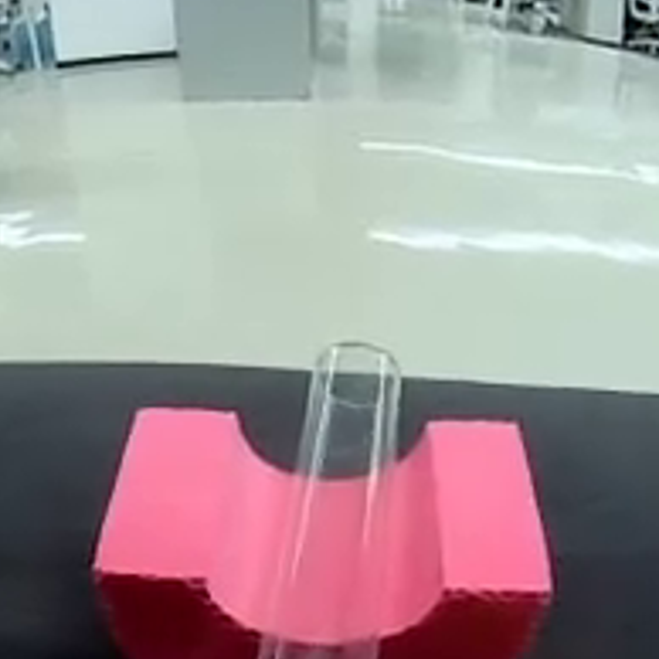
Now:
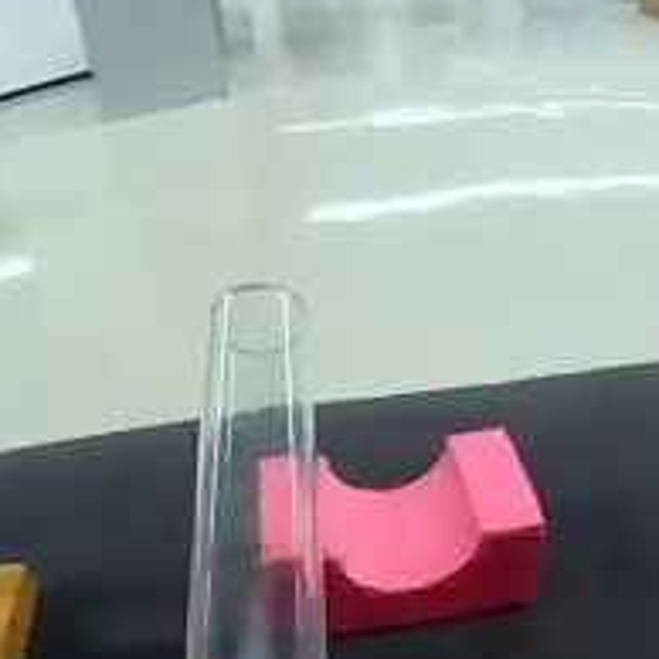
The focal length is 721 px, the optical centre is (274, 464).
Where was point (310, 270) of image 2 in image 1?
[358, 284]
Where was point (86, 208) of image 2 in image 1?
[146, 184]
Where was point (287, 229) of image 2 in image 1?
[348, 243]
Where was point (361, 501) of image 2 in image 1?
[279, 487]
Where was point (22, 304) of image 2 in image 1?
[61, 265]
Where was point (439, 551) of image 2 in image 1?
[380, 586]
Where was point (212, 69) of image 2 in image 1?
[298, 70]
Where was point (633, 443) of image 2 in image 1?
out of view
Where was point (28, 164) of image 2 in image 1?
[99, 131]
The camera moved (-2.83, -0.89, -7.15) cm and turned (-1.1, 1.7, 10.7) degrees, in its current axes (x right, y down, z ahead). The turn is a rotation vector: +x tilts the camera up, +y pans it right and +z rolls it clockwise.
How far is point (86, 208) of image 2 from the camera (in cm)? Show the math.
In image 1: (146, 184)
Lens distortion: too large to triangulate
Estimated depth ≈ 255.7 cm
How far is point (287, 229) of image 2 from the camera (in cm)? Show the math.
In image 1: (348, 243)
Lens distortion: too large to triangulate
Estimated depth ≈ 219.3 cm
